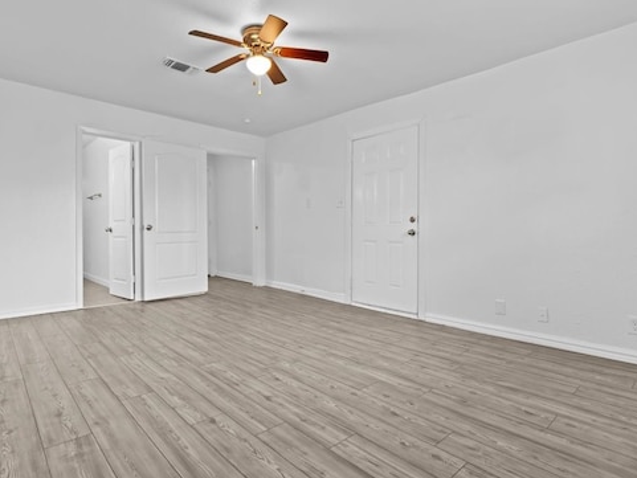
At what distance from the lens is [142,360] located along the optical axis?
8.72 ft

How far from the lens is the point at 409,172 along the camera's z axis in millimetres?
4182

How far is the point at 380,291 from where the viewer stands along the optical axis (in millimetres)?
4517

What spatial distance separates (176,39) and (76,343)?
8.66 ft

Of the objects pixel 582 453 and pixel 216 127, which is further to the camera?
pixel 216 127

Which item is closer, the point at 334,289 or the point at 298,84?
the point at 298,84

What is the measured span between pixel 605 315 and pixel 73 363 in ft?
13.1

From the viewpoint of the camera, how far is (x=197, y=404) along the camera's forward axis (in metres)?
2.03

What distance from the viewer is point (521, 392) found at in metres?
2.35

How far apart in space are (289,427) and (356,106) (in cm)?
385

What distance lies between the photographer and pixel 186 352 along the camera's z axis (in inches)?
112

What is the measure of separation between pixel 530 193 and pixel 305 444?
9.41 feet

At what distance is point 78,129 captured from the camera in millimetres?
4105

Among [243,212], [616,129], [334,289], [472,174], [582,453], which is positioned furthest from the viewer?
[243,212]

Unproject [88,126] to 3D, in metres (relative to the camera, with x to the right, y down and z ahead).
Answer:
(-2.74, -1.34, 4.19)

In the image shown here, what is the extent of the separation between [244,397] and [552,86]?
3420mm

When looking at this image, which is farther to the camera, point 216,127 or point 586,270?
point 216,127

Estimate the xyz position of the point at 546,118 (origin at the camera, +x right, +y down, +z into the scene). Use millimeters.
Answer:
(1918, -1025, 3265)

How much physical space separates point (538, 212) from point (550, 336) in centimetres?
106

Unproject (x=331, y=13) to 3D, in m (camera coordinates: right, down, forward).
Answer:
(0.08, -1.57, 2.57)

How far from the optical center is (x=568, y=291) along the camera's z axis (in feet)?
10.5

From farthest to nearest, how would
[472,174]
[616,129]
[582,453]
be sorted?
[472,174]
[616,129]
[582,453]

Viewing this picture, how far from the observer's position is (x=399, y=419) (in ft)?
6.43
